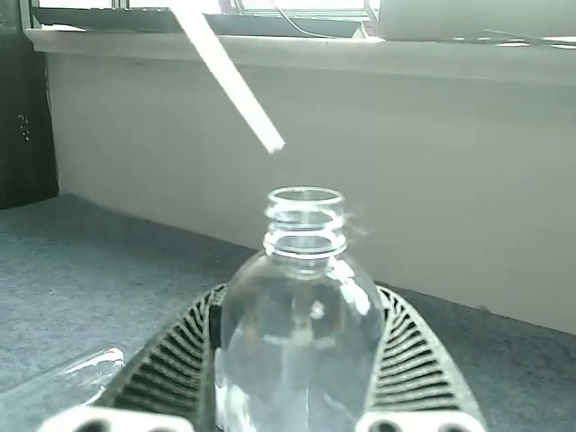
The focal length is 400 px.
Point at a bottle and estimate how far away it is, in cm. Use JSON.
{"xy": [302, 315], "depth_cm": 10.2}
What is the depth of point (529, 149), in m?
0.395
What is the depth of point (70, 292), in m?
0.429
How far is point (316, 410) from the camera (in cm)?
10.3
